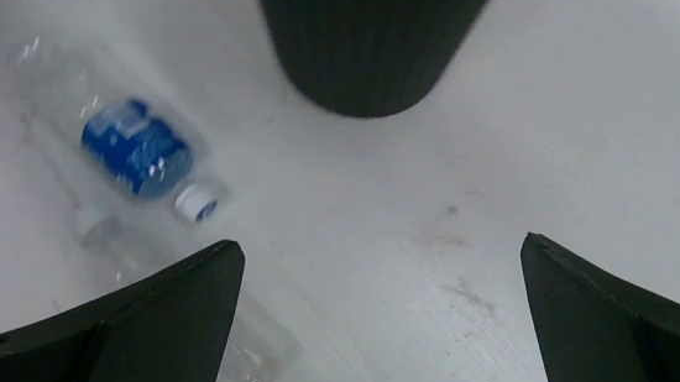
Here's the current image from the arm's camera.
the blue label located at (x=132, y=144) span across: 3.2 inches
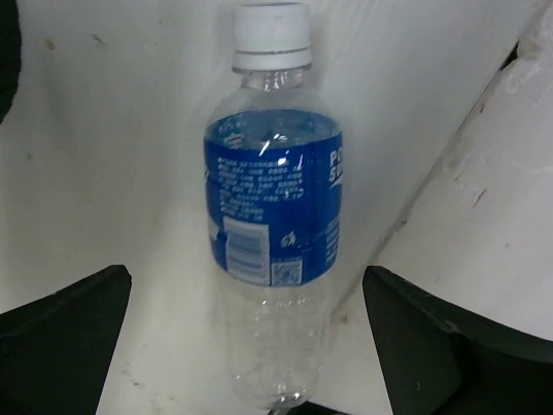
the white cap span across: 1.2 inches
